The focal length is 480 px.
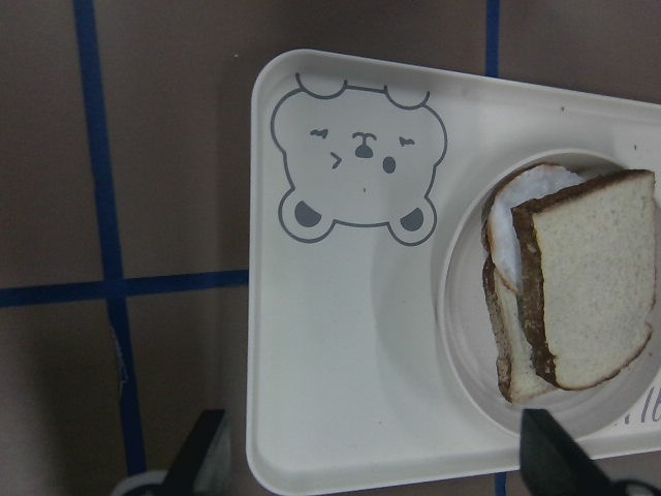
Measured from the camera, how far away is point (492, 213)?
291mm

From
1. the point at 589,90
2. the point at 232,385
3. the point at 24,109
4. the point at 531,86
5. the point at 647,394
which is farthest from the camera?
the point at 647,394

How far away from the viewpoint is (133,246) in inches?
10.42

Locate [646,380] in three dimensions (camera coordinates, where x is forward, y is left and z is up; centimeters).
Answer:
(34.0, -22.3, -9.3)

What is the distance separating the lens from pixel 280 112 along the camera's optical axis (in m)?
0.277

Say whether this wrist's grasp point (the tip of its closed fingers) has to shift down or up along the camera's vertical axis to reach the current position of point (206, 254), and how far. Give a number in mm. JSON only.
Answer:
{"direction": "up", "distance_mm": 55}

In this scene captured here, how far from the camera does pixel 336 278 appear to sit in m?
0.289

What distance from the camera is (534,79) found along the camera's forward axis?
0.319 metres

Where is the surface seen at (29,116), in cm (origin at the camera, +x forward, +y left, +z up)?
(24.7, 15.7, 6.9)

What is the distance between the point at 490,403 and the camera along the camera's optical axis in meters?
0.312

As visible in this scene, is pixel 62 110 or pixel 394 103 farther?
pixel 394 103

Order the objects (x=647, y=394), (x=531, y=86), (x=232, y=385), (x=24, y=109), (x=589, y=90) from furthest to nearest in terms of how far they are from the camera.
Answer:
1. (x=647, y=394)
2. (x=589, y=90)
3. (x=531, y=86)
4. (x=232, y=385)
5. (x=24, y=109)

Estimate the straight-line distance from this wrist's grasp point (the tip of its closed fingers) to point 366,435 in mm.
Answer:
155

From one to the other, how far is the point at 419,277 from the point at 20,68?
9.85 inches

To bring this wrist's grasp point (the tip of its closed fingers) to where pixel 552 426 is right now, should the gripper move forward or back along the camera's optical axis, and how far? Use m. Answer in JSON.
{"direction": "back", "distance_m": 0.029}

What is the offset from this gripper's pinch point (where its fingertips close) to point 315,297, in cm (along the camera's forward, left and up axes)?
(12.7, 2.3, 2.9)

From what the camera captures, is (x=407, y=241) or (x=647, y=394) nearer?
(x=407, y=241)

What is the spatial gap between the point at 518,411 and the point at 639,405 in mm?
113

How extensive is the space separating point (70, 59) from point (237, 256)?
13.5 centimetres

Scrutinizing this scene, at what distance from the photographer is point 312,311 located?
0.941ft

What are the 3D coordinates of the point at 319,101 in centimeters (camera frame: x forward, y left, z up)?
(28.2, 0.8, 8.7)

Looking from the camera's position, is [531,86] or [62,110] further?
[531,86]

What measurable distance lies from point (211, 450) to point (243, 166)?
0.180m

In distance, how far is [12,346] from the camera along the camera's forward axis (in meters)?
0.253

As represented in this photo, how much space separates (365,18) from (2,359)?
0.278 meters

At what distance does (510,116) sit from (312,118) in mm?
133

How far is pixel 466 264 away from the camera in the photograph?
30.9 cm
